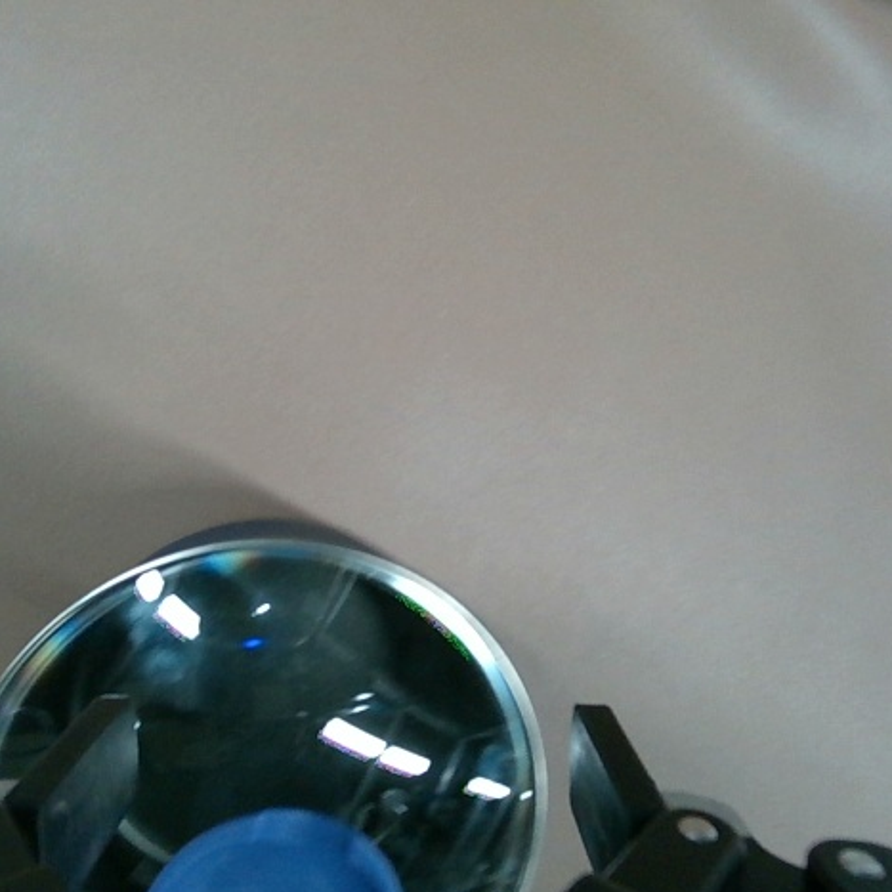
Which way and how far, horizontally and vertically, to line the fingers up with the blue knob at x=270, y=871? Report lengths in centimetres. Answer: Left by 1.8 centimetres, down by 2.6 centimetres.
From this vantage point, how far off is the blue knob at x=270, y=871? Report lengths in centimetres. Answer: 16.1 centimetres.
